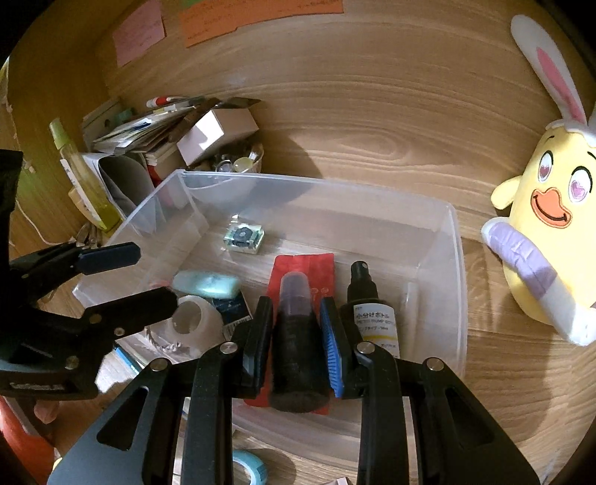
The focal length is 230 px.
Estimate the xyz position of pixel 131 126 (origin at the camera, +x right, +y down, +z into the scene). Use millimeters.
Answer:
(-196, -147, 199)

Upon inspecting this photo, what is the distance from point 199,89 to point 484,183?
38.2 cm

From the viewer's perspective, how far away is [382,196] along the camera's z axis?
0.496 feet

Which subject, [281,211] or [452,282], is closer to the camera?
[452,282]

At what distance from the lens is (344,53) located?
16.1 centimetres

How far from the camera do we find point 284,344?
0.319 ft

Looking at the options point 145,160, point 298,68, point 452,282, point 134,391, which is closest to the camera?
point 134,391

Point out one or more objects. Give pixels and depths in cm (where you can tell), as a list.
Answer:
- white label [369,310]: 12.7 cm
- flat red packet [320,266]: 19.5 cm
- translucent purple cap [295,294]: 11.9 cm
- yellow-green translucent bottle [80,175]

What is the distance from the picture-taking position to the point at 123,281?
169 mm

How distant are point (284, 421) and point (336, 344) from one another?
0.094m

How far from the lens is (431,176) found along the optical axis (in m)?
0.221

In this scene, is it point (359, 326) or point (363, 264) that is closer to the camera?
point (359, 326)

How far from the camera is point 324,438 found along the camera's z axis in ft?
0.371

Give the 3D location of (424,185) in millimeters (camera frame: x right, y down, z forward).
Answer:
(154, -74, 233)

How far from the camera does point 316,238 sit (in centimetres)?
21.2

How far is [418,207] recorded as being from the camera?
5.70 inches

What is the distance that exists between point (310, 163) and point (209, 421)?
0.282 meters

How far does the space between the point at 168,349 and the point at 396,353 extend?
0.171 meters
